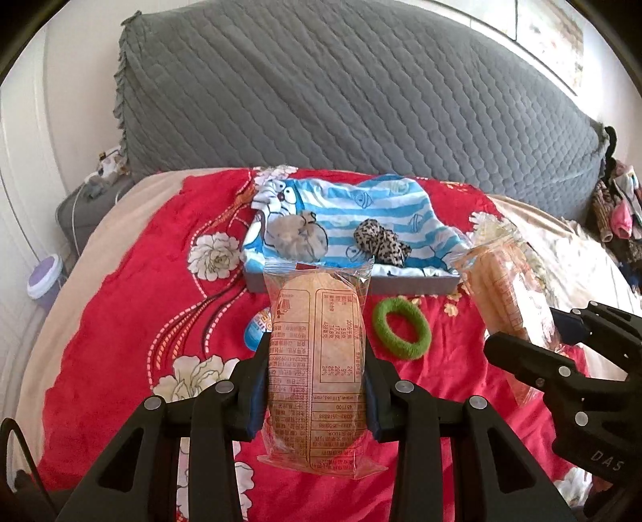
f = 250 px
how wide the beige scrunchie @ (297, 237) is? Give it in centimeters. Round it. Approximately 9 centimeters
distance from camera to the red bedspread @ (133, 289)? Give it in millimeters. Approximately 289 millimeters
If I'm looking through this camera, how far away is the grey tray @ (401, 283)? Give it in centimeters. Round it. Approximately 32 centimeters
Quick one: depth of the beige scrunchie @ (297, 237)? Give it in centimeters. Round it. Approximately 36 centimeters
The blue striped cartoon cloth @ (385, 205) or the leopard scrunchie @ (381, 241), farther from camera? The blue striped cartoon cloth
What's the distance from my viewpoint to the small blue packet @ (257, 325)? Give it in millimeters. Approximately 259 millimeters
